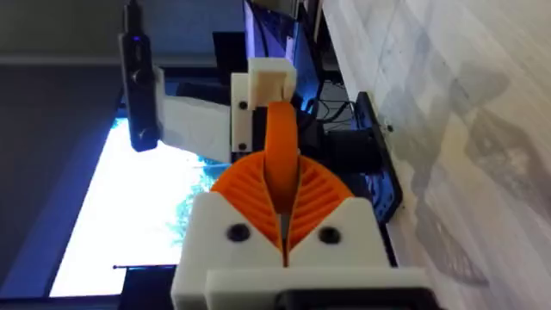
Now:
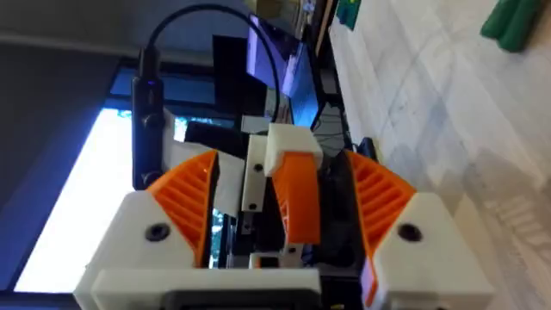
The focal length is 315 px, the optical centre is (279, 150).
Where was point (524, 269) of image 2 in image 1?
[509, 163]
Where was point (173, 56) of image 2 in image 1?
[178, 61]
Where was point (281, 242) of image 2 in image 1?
hidden
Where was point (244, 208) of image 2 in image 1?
[234, 149]
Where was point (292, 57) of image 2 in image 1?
[289, 38]
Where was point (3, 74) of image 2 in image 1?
[19, 95]
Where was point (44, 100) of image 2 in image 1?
[59, 115]
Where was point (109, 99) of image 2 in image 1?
[120, 109]
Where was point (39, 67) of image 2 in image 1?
[51, 85]
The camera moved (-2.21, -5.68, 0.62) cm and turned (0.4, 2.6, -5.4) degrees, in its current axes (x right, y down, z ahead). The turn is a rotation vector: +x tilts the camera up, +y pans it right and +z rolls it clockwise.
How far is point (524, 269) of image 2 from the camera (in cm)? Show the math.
In image 1: (509, 163)
Lens distortion: small
With the camera's turn undone = (509, 163) rotated by (-0.4, -2.6, 5.4) degrees = (486, 185)
Parallax in y = 185 - 269 = -84 px
Pixels from centre = 185 - 150 = 35 px
Depth = (focal length * move down - pixels from centre * move ahead) / parallax = (315 * (-5.68) - 35 * 0.62) / (-84) = (-1789.2 - 21.7) / (-84) = -1810.9 / (-84) = 21.6 cm
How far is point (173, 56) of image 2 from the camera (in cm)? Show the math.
In image 1: (178, 61)
Lens distortion: small
With the camera's turn undone = (178, 61) rotated by (-0.4, -2.6, 5.4) degrees = (171, 52)
Parallax in y = 52 - 56 = -4 px, too small to triangulate
Depth by eye ~ 404.0 cm
